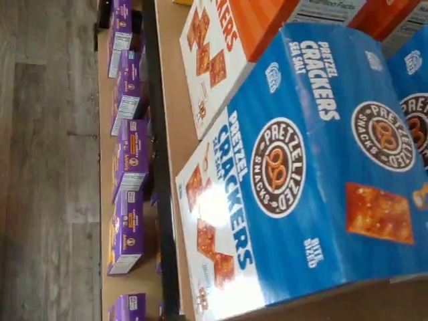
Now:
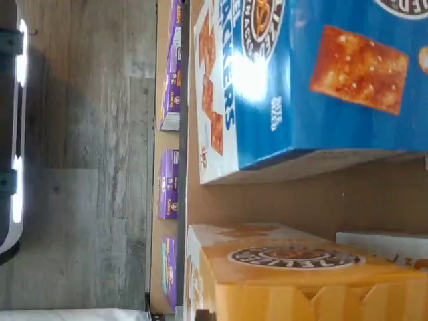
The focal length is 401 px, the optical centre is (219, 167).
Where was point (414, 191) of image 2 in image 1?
[387, 307]
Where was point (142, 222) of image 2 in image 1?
out of view
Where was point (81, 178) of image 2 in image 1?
out of view
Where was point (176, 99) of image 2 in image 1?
[129, 241]
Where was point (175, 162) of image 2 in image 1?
[132, 308]
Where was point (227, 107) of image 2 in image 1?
[239, 248]
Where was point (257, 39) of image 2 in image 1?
[274, 191]
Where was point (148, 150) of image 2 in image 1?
[93, 299]
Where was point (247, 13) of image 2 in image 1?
[257, 170]
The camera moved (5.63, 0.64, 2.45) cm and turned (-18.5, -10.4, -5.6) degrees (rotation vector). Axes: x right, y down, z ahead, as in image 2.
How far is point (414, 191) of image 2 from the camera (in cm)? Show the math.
Same point in image 1: (387, 307)
Lens distortion: small
Corrected for the turn = (387, 307) rotated by (18.5, 10.4, 5.6) degrees = (457, 198)
Shift in x = 457 − 414 = 43 px
Pixels from centre = 457 − 219 = 238 px
Depth = (focal length × move right − pixels from centre × move ahead) / shift = (401 × 5.63 − 238 × 2.45) / 43 = (2257.63 − 583.1) / 43 = 1674.53 / 43 = 38.9 cm
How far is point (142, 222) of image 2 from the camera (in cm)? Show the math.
Same point in image 1: out of view, so can't triangulate
Depth by eye ≈ 104.1 cm
